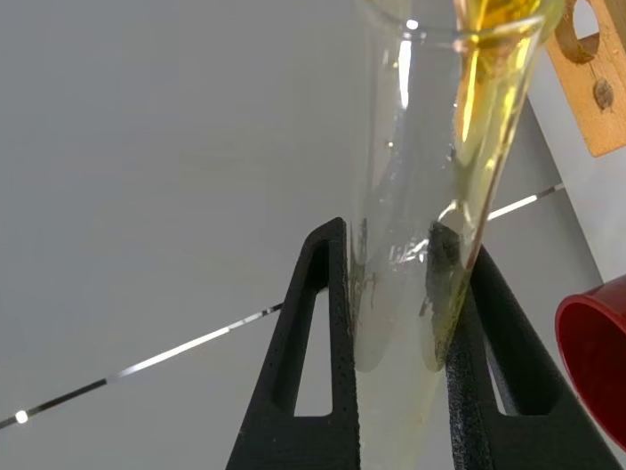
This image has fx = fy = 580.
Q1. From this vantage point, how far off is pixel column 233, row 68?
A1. Approximately 391 millimeters

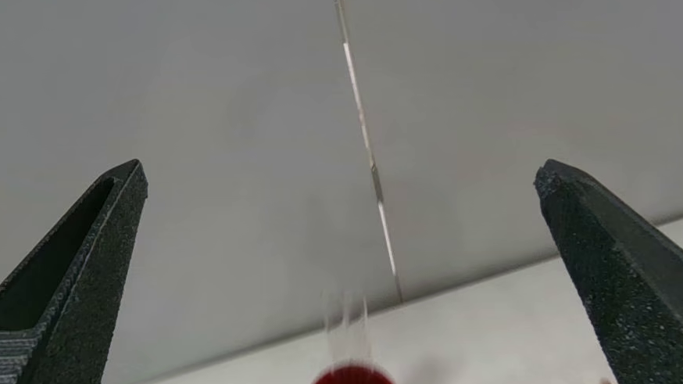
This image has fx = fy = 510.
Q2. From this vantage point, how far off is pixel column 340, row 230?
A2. Approximately 488 millimeters

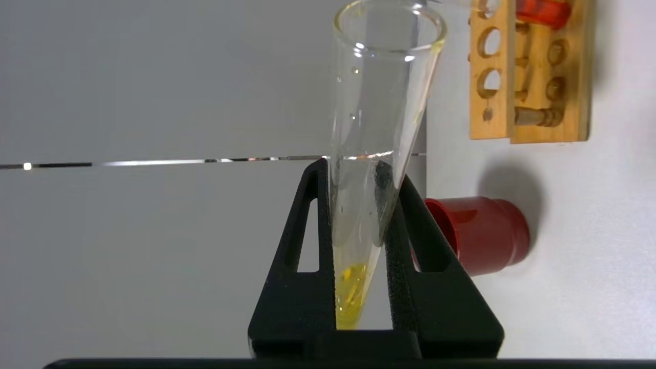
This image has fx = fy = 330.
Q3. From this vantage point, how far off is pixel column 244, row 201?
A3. Approximately 408 millimeters

